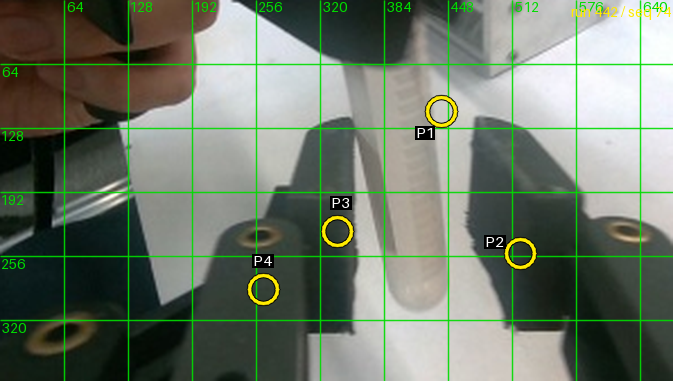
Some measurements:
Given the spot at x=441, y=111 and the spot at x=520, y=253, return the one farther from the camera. The spot at x=441, y=111.
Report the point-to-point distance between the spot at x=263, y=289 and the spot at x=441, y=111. Approximately 0.217 m.
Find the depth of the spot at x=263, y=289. Approximately 0.062 m.
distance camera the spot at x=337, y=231 Approximately 0.077 m.
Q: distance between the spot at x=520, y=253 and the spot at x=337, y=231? Approximately 0.030 m.
